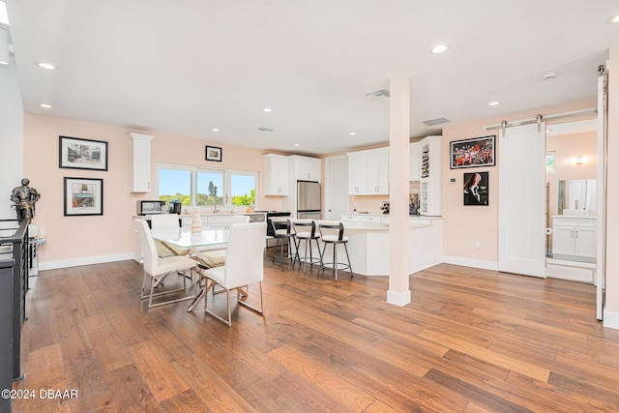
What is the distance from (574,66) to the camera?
2971mm

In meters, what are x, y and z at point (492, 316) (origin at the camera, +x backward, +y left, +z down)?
(-2.88, -1.82, 1.09)

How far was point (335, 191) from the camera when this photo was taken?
8.29 m

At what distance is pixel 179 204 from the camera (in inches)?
222

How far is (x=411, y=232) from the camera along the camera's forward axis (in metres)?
4.62

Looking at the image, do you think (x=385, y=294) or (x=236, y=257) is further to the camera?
(x=385, y=294)

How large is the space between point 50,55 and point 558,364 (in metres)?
4.96

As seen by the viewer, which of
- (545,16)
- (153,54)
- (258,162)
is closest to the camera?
(545,16)

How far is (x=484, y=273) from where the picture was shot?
4602mm

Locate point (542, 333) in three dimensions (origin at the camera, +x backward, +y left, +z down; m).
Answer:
(-2.52, -2.02, 1.10)

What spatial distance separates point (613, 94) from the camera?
8.66 ft

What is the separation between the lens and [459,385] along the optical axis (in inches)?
71.2

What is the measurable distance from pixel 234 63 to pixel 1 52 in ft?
6.52

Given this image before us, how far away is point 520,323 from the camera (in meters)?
2.72

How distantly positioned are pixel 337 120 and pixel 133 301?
3.92m

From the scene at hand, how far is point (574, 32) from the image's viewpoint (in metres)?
2.38

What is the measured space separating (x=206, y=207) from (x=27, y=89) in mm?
3580

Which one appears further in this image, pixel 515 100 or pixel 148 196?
pixel 148 196

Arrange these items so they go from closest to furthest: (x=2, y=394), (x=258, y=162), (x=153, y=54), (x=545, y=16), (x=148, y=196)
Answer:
1. (x=2, y=394)
2. (x=545, y=16)
3. (x=153, y=54)
4. (x=148, y=196)
5. (x=258, y=162)

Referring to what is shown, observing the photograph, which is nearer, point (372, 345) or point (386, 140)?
point (372, 345)

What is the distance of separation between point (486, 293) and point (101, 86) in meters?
5.32

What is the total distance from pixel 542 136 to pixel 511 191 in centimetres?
89

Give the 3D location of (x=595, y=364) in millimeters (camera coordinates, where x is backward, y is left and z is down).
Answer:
(-2047, -2018, 1113)
